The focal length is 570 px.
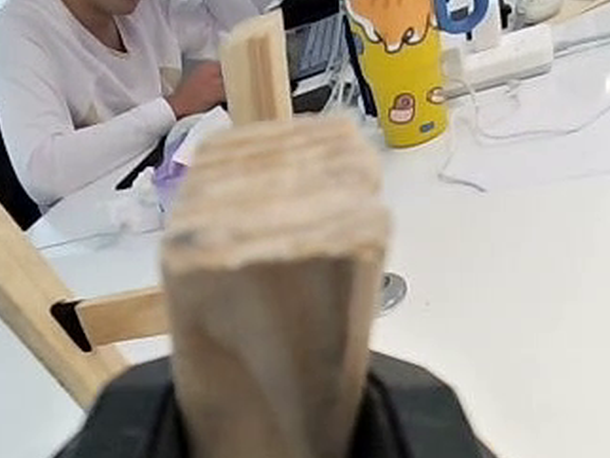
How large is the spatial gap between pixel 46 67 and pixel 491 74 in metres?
0.715

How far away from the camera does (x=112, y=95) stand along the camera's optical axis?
112.4 cm

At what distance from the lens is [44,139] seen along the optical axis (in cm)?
95.1

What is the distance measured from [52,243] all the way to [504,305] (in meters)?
0.654

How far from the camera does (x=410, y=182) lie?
586 mm

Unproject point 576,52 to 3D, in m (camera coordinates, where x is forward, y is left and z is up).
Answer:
(0.706, -0.293, 0.185)

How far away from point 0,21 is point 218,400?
1145mm

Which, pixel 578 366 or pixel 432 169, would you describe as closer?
pixel 578 366

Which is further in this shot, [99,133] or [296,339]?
[99,133]

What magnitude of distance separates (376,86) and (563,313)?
35.2 cm

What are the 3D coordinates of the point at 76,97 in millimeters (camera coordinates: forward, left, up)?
(1048, 403, 228)

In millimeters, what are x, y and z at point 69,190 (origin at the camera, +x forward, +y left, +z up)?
(955, 391, 64)

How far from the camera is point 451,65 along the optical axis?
27.72 inches

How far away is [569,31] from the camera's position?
764 millimetres

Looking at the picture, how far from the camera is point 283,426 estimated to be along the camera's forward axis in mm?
69

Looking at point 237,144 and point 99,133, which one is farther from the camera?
point 99,133

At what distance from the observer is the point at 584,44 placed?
0.717 meters

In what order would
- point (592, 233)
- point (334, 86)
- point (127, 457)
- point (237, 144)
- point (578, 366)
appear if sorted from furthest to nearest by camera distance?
point (334, 86), point (592, 233), point (578, 366), point (237, 144), point (127, 457)

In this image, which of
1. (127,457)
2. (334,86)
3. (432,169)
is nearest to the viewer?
(127,457)

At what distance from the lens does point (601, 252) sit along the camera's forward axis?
40.5 cm

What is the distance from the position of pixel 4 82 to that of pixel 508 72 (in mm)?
781

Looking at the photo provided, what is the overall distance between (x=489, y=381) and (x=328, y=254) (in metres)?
0.308

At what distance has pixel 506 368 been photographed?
342 mm
